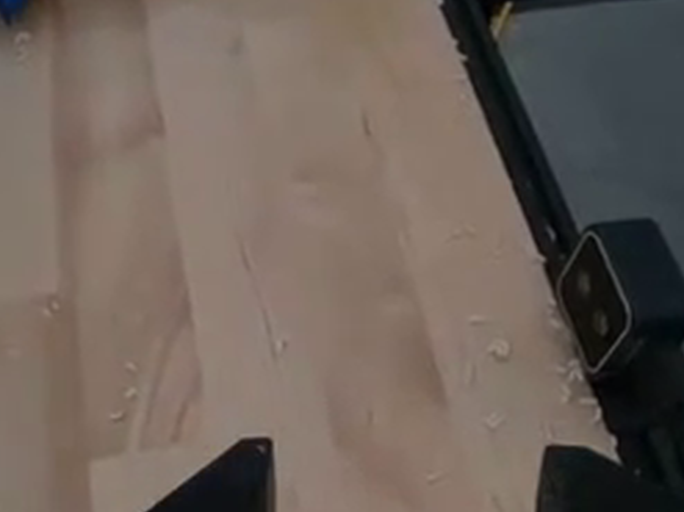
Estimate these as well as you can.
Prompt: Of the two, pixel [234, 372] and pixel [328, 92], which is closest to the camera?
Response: Pixel [234, 372].

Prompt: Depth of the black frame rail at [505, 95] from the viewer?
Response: 44.6 centimetres.

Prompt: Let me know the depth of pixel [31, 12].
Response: 47.4 centimetres.

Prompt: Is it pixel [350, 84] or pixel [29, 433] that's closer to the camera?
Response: Pixel [29, 433].

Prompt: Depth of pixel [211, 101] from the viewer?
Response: 44.0 centimetres.

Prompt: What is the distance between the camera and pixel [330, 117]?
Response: 43.4 centimetres.

